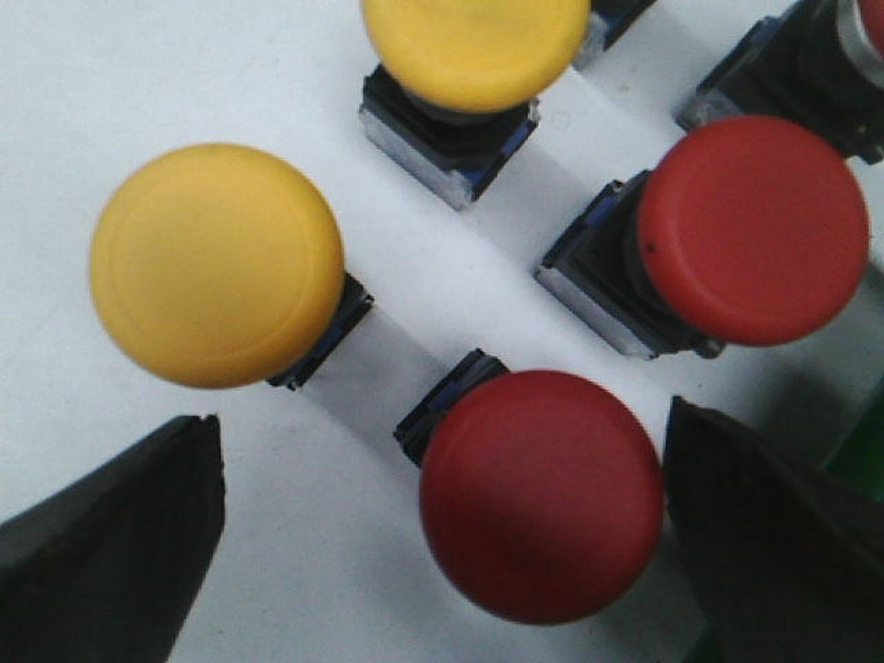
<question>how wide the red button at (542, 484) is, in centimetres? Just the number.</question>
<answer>3.7</answer>
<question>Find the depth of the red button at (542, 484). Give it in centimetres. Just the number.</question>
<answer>10.4</answer>
